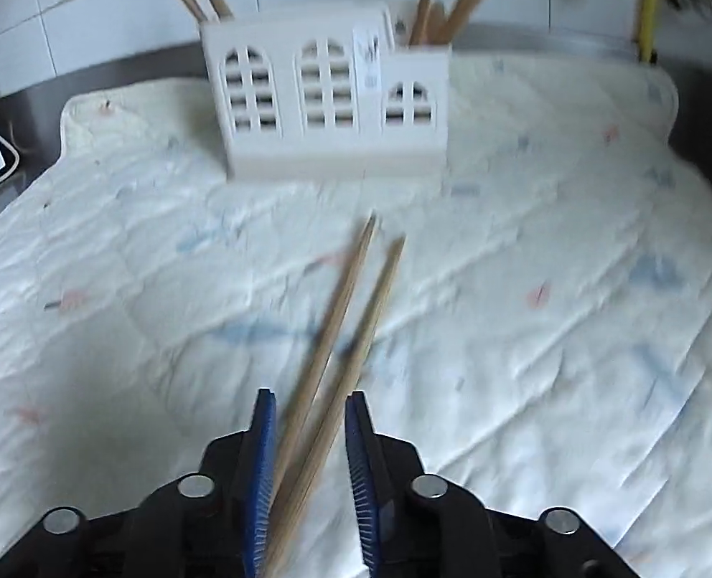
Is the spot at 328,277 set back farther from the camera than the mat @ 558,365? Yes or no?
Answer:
Yes
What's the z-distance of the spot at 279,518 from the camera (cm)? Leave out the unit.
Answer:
14.6
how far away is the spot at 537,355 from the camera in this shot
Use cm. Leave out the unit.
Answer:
20.3
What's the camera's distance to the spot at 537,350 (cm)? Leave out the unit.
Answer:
20.6
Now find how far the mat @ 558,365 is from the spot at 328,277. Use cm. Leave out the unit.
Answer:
13.7
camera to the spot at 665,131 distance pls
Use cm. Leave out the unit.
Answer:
41.3
